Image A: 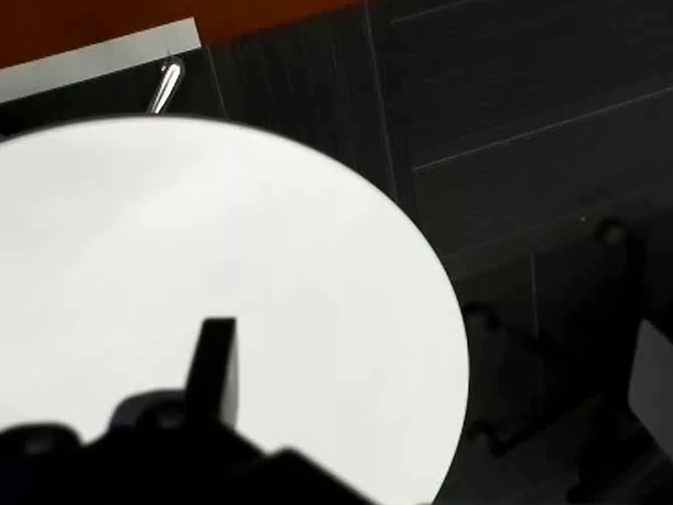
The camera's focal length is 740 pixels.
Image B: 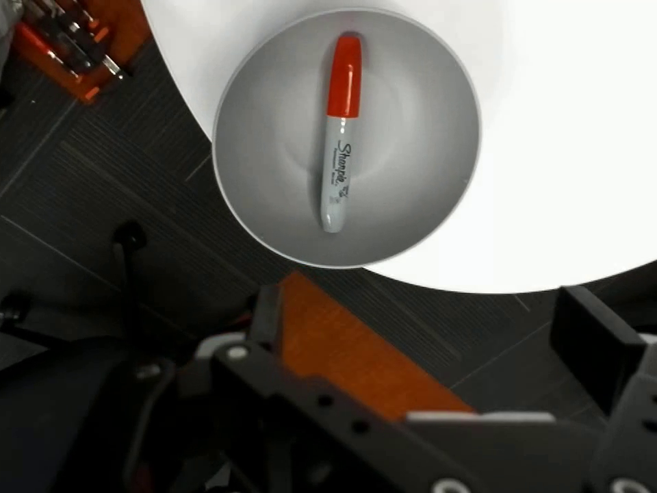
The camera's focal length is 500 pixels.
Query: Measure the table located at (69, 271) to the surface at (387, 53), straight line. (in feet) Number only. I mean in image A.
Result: 3.3
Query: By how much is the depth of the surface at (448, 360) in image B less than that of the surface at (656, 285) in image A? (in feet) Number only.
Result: 1.1
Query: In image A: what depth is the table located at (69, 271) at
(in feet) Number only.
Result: 1.7
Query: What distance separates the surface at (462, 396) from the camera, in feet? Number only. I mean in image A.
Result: 2.3
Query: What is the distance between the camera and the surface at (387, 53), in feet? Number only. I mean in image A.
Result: 4.6
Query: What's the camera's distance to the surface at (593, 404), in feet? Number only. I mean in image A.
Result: 6.2
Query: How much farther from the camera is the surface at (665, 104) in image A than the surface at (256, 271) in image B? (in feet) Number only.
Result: 1.1
